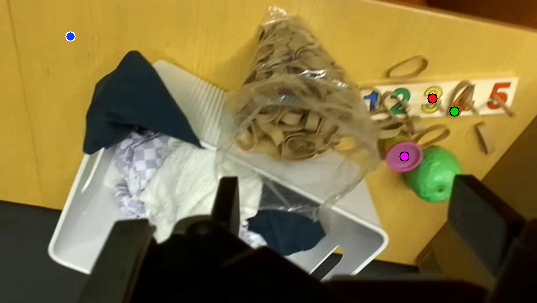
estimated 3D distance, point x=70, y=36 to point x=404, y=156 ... 50 centimetres
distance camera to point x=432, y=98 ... 56 centimetres
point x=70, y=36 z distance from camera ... 54 centimetres
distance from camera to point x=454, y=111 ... 57 centimetres
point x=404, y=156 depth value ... 56 centimetres
